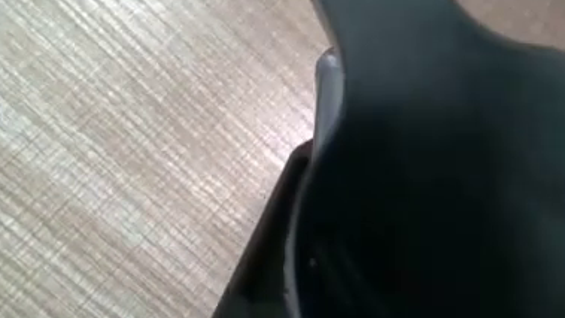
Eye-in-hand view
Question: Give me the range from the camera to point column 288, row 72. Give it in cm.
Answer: 22.1 cm

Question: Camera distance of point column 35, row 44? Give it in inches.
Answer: 8.2 in

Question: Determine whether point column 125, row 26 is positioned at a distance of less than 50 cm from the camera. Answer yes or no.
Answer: Yes

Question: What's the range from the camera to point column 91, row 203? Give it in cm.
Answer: 19.8 cm

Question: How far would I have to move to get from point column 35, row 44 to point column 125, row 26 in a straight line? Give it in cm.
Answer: 3.4 cm

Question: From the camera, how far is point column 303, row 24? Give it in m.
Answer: 0.228 m

